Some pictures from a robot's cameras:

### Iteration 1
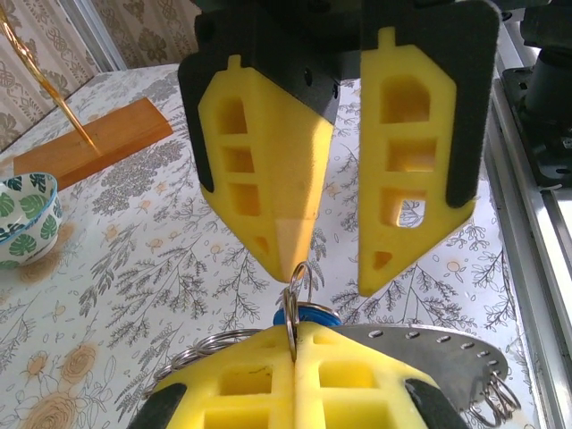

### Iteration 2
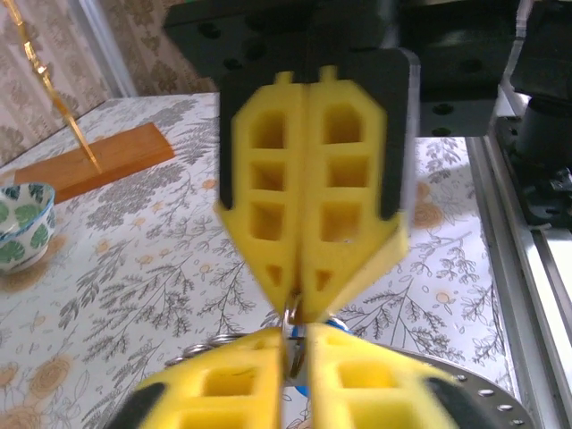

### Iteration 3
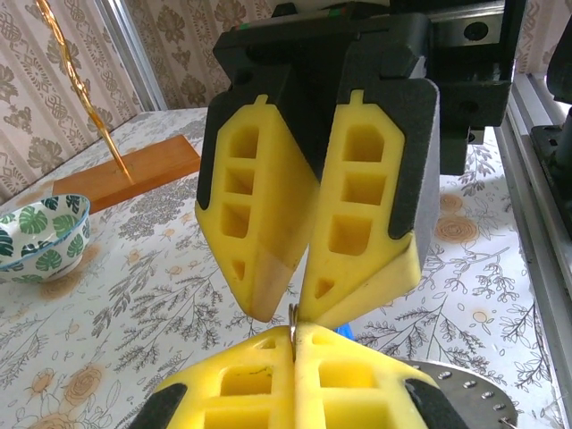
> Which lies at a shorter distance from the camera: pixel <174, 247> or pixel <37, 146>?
Pixel <174, 247>.
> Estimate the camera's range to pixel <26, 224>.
Approx. 39.8 cm.
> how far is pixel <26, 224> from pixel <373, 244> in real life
Approx. 45.0 cm.
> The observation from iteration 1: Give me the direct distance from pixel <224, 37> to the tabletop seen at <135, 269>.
Approx. 28.5 cm.
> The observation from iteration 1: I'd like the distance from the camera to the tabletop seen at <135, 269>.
Approx. 32.6 cm.
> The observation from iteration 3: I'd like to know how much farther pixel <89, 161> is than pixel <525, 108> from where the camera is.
Approx. 15.1 cm.
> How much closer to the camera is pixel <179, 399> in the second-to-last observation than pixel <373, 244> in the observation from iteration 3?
2.5 cm.
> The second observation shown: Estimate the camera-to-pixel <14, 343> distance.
Approx. 28.6 cm.
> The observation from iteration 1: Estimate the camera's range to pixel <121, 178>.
Approx. 43.9 cm.
